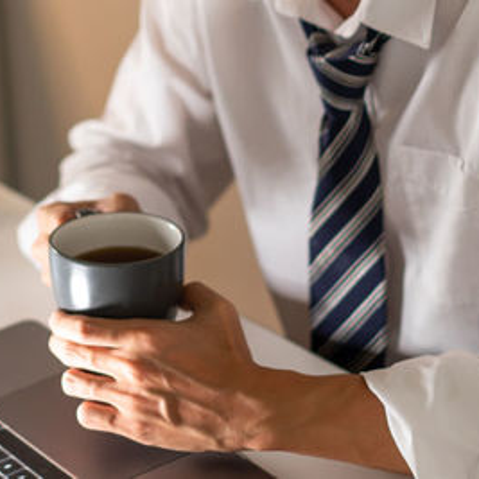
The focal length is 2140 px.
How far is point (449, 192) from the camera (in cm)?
154.6
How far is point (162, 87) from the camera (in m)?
1.746
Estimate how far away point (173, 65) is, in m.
1.742
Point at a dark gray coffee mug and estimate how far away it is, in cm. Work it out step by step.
Location: (119, 277)
Opposite edges: (51, 264), (183, 268)
Size in the image = √((183 − 51)² + (268 − 264)²) = 132 px
Physical size ≈ 8.5 cm
Distance from the camera = focal length × physical size ÷ size in the image = 2140 × 8.5 ÷ 132 = 137.8 cm
